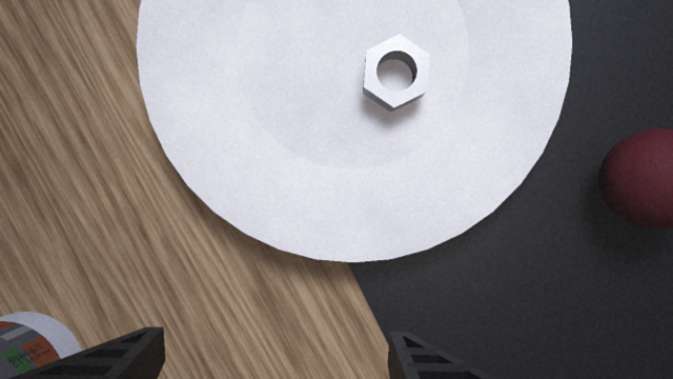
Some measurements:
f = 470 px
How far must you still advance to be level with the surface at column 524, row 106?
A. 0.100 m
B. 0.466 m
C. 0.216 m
A.
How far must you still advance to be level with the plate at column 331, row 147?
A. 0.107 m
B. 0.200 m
A.
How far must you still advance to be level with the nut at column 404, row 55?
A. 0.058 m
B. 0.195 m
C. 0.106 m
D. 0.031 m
C.
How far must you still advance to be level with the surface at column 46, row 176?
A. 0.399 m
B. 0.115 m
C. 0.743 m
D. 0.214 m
B.
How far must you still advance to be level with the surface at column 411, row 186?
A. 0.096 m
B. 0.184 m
A.
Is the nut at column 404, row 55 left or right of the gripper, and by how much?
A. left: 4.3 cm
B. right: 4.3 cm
B.
